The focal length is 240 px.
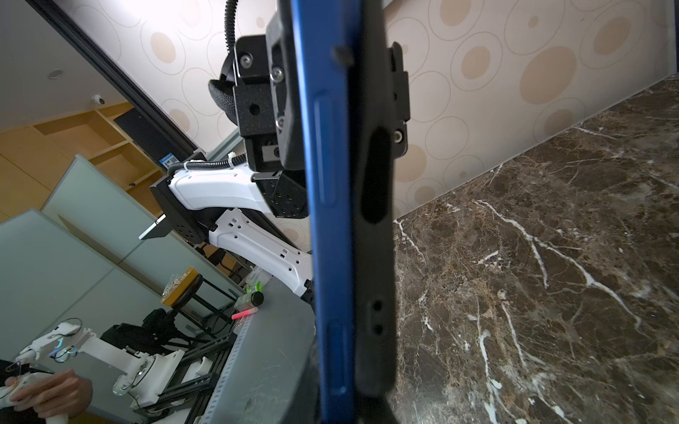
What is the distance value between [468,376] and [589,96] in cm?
62.2

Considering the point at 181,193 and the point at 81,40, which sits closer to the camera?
the point at 181,193

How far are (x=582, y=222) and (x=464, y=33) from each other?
399mm

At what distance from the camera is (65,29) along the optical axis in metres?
0.530

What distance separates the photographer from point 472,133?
0.591 meters

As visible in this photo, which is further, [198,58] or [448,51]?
[198,58]

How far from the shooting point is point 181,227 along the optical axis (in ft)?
1.242

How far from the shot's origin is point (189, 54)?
56.0 cm

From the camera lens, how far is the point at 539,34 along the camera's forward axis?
481 millimetres

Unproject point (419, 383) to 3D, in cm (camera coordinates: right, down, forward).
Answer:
(11.8, 23.9, 35.1)

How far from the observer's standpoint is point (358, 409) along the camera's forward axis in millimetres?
61

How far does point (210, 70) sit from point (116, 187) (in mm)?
2272

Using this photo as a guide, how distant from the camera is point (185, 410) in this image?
0.666 m

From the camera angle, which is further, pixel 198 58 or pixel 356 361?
pixel 198 58

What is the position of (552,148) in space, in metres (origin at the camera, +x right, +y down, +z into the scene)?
(0.446, -0.121, 0.498)

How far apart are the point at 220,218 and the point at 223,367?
507mm

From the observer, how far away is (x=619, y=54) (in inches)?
19.08
